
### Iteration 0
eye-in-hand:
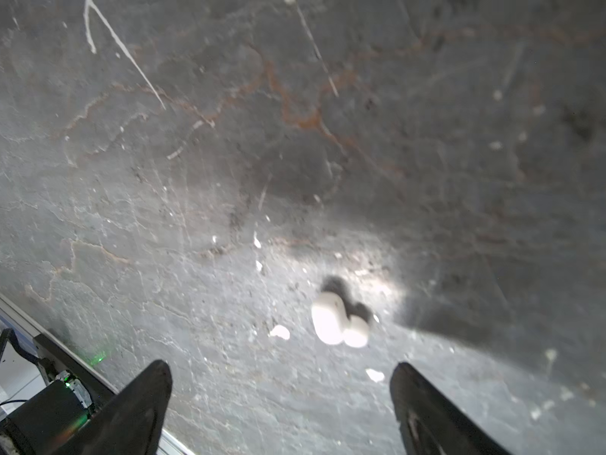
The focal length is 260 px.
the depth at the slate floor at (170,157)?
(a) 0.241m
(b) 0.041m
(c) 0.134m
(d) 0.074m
c

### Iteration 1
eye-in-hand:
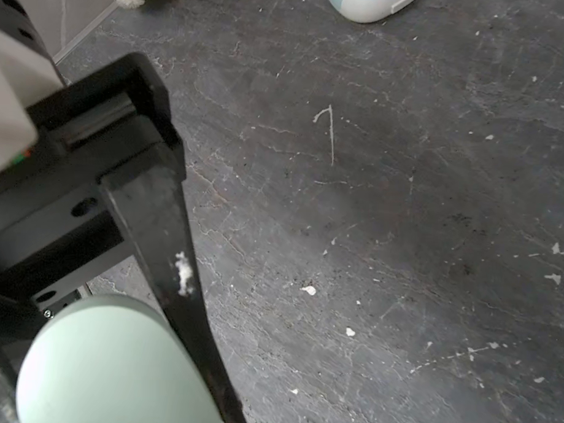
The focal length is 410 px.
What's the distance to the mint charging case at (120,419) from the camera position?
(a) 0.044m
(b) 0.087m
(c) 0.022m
b
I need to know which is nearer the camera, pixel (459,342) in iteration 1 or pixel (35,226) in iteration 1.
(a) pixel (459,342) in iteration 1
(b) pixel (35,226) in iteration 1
b
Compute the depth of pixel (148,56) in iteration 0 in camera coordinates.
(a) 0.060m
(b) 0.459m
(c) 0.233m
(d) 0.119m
d
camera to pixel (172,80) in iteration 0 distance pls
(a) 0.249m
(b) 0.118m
b
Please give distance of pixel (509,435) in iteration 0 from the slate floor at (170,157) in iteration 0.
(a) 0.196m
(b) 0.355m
a
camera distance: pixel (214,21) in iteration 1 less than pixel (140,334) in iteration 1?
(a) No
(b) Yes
a
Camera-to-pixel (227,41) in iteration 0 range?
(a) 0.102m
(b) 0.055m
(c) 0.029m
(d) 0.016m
a
